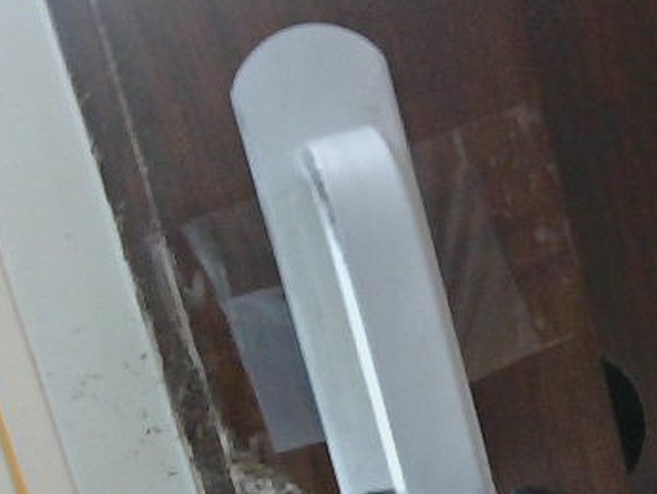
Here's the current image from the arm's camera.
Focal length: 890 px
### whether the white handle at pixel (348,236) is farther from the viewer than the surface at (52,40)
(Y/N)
N

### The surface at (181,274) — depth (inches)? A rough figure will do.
About 8 in.

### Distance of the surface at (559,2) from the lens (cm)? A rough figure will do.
Roughly 22 cm from the viewpoint.

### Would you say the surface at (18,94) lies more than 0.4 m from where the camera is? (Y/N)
N

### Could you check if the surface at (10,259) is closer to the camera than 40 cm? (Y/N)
Y

